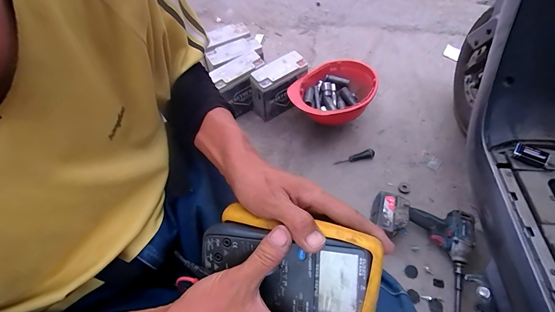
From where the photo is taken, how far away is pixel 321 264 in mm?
265

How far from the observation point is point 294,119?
993 mm

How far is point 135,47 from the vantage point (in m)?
0.282

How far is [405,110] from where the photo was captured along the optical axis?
954mm

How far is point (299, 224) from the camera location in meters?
0.256

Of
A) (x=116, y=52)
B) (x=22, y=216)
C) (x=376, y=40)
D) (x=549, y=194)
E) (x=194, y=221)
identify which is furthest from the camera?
(x=376, y=40)

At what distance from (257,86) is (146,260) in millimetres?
611

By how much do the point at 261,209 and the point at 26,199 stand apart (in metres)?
0.184

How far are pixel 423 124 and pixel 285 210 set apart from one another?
2.674 ft

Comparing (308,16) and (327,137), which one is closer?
(327,137)

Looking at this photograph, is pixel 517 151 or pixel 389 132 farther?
pixel 389 132

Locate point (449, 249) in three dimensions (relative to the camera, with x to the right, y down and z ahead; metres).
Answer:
(0.412, 0.223, 0.690)

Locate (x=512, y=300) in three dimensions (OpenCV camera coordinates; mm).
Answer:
(347, 214, 427)

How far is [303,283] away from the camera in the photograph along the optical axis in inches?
10.60

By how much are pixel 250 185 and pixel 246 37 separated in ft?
2.517

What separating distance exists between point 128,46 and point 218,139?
0.434 ft

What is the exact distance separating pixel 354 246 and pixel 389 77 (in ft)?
2.937

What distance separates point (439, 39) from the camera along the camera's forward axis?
110.5 centimetres

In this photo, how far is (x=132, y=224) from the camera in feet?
1.126

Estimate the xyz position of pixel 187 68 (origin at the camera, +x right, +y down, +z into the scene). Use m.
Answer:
(-0.128, -0.124, 0.411)

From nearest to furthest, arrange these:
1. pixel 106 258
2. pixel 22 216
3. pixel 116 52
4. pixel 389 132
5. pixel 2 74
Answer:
pixel 2 74 → pixel 22 216 → pixel 116 52 → pixel 106 258 → pixel 389 132

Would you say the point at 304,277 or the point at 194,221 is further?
the point at 194,221

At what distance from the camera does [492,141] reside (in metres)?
0.514
